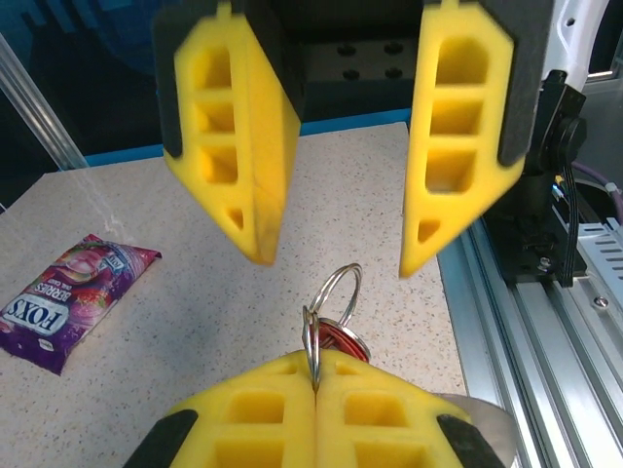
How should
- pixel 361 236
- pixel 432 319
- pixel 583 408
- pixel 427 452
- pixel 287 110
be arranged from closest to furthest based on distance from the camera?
pixel 427 452
pixel 287 110
pixel 583 408
pixel 432 319
pixel 361 236

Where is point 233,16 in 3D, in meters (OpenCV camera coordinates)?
(-0.019, -0.051, 0.089)

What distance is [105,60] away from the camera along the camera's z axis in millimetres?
663

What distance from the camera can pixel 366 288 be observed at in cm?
37.8

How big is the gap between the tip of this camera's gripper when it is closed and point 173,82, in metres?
0.081

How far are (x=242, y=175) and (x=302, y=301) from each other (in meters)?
0.297

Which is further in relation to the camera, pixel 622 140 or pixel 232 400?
pixel 622 140

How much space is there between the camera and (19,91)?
0.682 m

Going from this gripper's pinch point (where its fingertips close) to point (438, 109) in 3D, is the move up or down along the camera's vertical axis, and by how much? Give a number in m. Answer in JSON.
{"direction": "up", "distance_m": 0.062}

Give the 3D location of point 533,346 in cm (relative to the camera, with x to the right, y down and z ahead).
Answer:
(18.0, 9.1, 30.3)

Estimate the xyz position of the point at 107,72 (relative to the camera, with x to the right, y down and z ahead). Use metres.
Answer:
(-0.367, -0.289, 0.676)

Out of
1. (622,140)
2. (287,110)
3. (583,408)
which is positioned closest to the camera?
(287,110)

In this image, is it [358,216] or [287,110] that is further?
[358,216]

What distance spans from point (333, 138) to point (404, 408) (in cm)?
58.3

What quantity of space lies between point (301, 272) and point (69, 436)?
0.253 meters

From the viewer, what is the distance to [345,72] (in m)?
0.139

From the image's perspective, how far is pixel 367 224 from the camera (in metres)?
0.447

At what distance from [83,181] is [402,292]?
61.9cm

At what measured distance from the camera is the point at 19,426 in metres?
0.337

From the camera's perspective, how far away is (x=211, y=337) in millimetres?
370

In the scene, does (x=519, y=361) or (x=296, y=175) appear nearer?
(x=519, y=361)

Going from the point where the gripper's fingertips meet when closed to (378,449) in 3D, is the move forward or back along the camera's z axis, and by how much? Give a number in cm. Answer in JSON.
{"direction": "back", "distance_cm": 3.4}

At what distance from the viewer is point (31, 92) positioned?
692 mm

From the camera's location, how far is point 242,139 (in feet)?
0.309

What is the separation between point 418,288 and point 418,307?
2.3cm

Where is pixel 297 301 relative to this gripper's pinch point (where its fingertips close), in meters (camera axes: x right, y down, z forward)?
(-0.015, 0.034, 0.290)

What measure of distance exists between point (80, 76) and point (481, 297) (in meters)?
0.754
